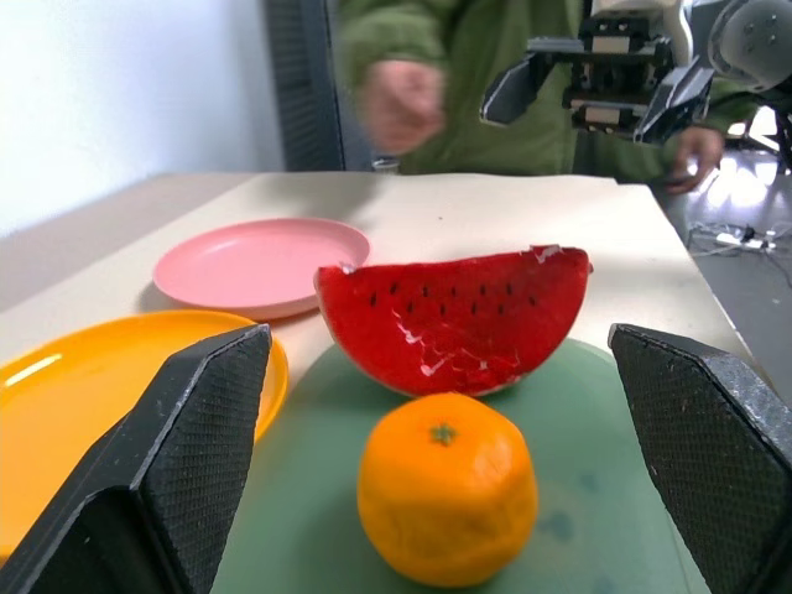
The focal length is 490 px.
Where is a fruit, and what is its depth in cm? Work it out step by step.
Position in the image: (472, 324)
Endpoints: (335, 338), (576, 314)
Size in the image = √((576 − 335)² + (338 − 314)²) = 242 px
Actual size ≈ 13.5 cm
Distance = focal length × actual size / size in the image = 490 × 13.5 / 242 = 27.3 cm
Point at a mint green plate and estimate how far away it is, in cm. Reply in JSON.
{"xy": [606, 538], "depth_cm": 20.4}
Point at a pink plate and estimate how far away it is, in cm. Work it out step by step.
Position in the image: (249, 269)
Endpoints: (154, 281), (365, 259)
Size in the image = √((365 − 154)² + (281 − 259)²) = 212 px
Actual size ≈ 18.4 cm
Distance = focal length × actual size / size in the image = 490 × 18.4 / 212 = 42.5 cm
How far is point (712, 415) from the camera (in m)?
0.069
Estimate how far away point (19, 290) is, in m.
0.457
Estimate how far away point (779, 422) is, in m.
0.062
